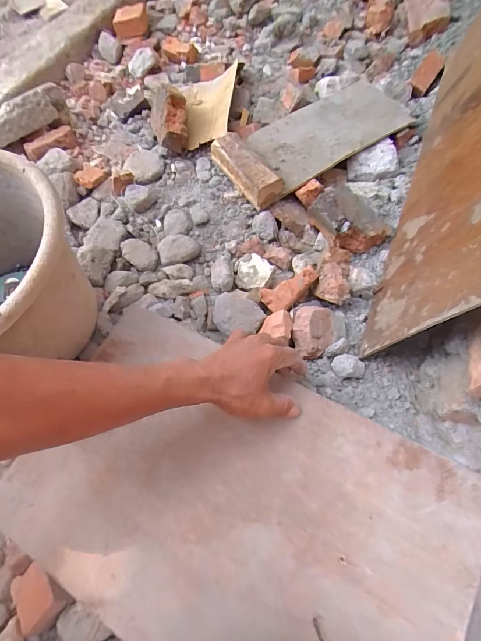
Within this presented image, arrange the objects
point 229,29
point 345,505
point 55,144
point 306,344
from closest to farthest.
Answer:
1. point 345,505
2. point 306,344
3. point 55,144
4. point 229,29

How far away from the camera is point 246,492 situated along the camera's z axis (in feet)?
1.243

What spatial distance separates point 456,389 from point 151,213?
21.64 inches

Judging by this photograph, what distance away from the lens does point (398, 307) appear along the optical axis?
1.433ft

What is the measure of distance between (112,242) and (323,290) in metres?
0.363

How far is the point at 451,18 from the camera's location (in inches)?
31.01

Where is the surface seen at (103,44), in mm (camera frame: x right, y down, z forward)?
(-344, -693, 885)

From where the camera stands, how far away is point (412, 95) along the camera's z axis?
75.2 centimetres

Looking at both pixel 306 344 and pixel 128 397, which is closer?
pixel 128 397

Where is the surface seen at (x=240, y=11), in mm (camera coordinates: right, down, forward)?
(1, -812, 928)

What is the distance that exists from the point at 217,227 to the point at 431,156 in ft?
1.209

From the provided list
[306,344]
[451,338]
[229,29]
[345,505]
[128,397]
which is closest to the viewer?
[128,397]

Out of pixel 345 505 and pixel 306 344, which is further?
pixel 306 344

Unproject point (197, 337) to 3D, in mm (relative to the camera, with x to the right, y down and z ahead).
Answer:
(-56, 22, 455)

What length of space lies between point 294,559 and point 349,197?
0.512 metres

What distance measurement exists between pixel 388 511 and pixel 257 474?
13.5 cm

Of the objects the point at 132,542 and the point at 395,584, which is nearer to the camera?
the point at 395,584

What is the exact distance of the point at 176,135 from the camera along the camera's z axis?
26.53 inches

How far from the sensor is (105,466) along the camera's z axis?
0.405 m

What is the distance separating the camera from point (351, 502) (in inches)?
14.24

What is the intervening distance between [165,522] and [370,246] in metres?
0.493

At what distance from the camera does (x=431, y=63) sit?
0.752 meters

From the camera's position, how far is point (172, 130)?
68.6 centimetres
